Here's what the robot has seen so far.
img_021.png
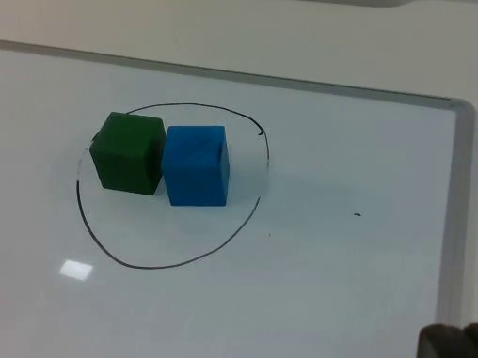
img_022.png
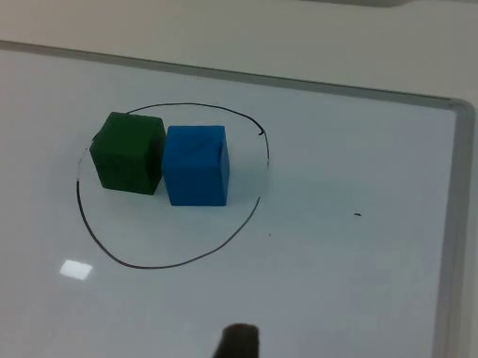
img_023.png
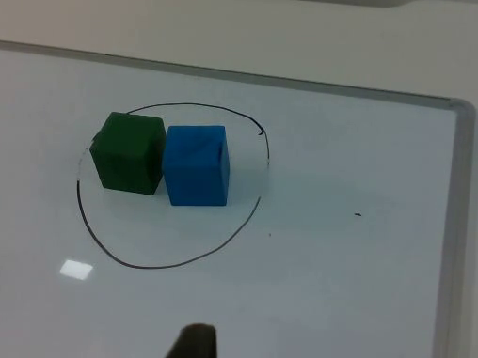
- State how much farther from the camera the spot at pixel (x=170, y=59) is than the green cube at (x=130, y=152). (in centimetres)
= 18.3
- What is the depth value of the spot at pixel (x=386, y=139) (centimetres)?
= 54.1
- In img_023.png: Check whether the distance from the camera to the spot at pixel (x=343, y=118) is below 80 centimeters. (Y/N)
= Y
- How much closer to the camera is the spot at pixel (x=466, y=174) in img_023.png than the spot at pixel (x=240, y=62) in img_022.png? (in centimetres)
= 14.5
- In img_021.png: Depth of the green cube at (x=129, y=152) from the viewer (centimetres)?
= 47.9
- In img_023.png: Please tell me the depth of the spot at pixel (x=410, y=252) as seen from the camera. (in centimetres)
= 45.0
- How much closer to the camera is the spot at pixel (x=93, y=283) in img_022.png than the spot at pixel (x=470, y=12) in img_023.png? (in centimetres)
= 23.5
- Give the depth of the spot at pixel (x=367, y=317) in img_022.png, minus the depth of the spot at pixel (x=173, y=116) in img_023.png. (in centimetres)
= -17.4
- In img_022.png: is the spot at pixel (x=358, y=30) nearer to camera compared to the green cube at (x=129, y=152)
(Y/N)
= N
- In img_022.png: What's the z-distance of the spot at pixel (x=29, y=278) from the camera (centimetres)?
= 45.8
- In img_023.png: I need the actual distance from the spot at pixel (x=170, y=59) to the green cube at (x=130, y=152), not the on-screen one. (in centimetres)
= 21.6
